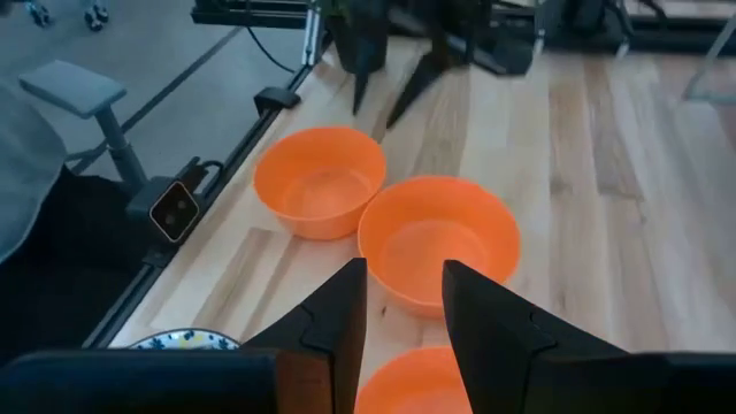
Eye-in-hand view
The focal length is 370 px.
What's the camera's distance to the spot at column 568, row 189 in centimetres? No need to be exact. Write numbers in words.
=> Thirty-six centimetres
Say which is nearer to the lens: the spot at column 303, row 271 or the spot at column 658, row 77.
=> The spot at column 303, row 271
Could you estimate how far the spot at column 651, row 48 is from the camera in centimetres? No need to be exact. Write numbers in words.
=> Fifty centimetres
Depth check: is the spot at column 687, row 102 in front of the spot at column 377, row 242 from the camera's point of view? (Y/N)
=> N
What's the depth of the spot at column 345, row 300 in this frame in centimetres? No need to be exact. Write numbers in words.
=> Eight centimetres
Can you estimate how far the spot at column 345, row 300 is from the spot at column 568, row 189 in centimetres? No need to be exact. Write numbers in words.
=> Thirty-four centimetres
